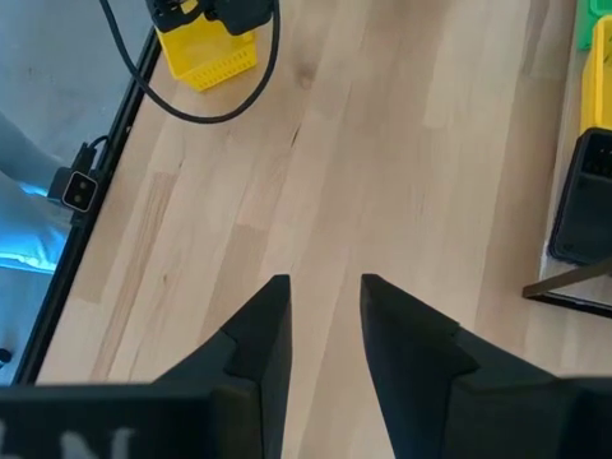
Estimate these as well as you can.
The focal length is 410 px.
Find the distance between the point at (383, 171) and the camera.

Around 48.9 centimetres.

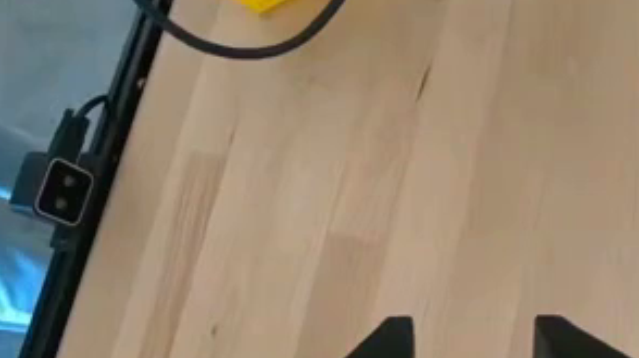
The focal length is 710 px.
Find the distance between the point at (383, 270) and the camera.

Around 48.4 centimetres.

